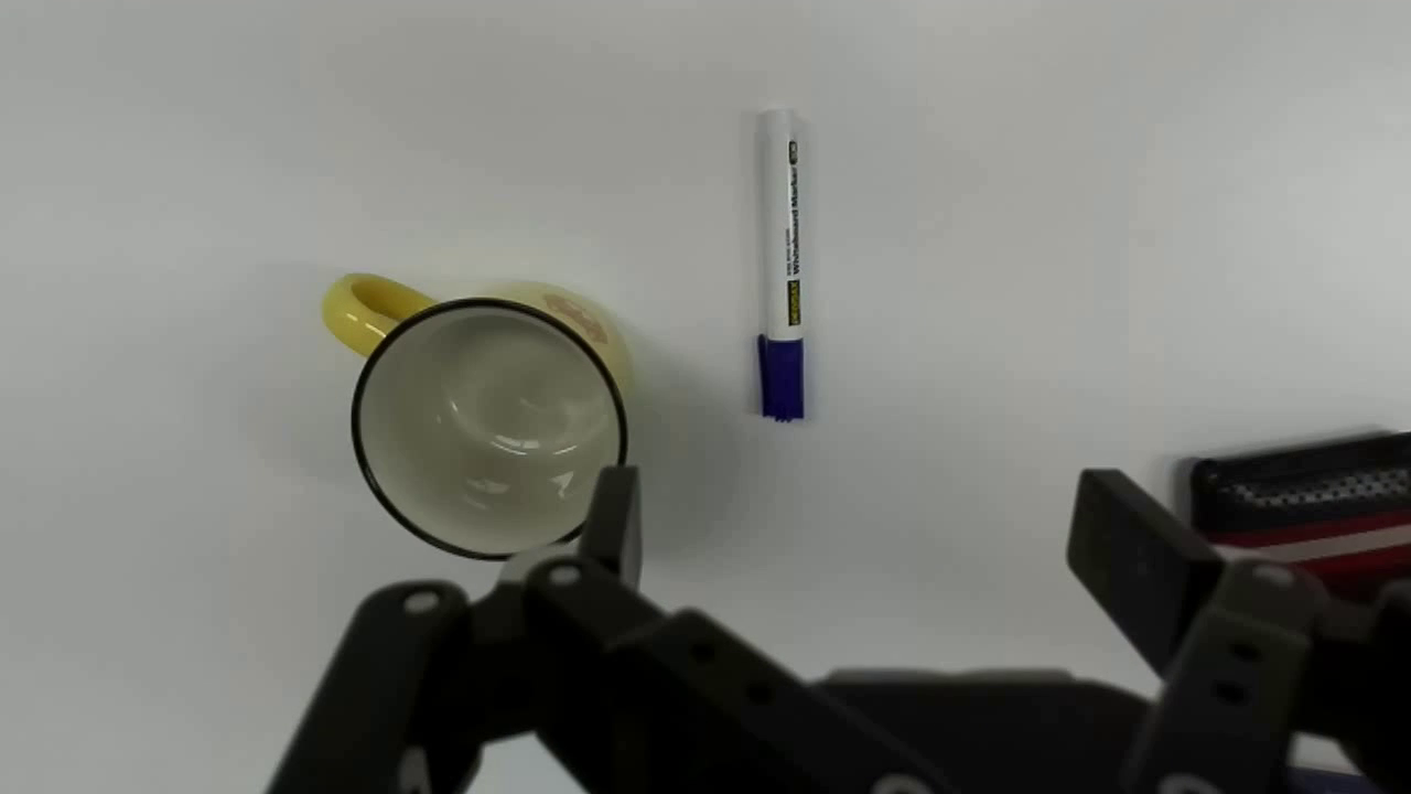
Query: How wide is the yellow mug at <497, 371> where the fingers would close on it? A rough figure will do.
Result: About 9 cm
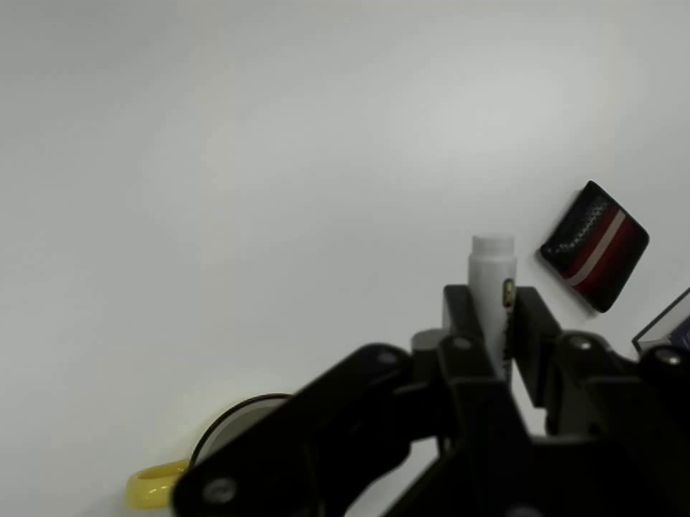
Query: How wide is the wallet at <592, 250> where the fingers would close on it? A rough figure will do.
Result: About 9 cm
